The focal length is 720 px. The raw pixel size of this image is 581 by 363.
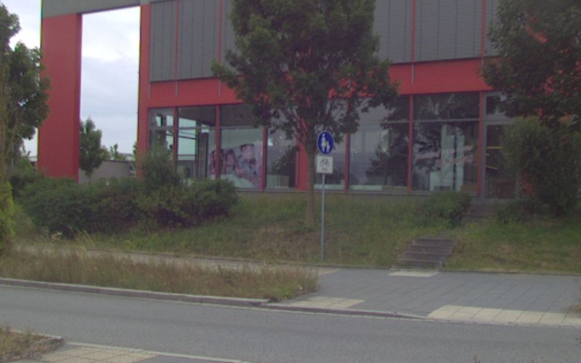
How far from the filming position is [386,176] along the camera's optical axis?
2870cm

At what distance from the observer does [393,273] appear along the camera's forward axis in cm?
1540

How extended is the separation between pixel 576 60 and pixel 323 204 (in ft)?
32.5

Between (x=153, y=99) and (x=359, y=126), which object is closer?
(x=359, y=126)

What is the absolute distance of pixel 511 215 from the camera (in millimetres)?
21218

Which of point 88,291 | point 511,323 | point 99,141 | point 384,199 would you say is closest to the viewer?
point 511,323

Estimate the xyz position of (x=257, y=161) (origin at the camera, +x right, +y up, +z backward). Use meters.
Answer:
(-1.35, 0.79, -29.36)

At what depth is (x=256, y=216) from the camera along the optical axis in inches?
883

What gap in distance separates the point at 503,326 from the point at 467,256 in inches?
298

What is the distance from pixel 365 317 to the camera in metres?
10.0

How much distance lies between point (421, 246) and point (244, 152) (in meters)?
13.4

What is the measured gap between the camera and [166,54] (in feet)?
101

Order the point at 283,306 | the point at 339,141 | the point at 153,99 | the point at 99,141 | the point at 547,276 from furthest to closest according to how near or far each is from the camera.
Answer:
the point at 99,141, the point at 153,99, the point at 339,141, the point at 547,276, the point at 283,306

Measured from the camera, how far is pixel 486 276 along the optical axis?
15.0 meters

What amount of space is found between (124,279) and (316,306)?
12.8 feet

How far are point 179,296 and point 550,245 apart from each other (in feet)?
33.3

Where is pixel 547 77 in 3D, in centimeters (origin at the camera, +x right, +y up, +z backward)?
(587, 231, -1692)

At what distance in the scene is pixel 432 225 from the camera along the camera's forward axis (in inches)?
809

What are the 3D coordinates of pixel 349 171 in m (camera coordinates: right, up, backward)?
(2.15, 0.35, -27.01)

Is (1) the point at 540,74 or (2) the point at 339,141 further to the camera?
(2) the point at 339,141

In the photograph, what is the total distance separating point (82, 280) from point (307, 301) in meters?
4.38

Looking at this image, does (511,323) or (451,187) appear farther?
(451,187)

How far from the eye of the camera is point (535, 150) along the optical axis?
20786 mm
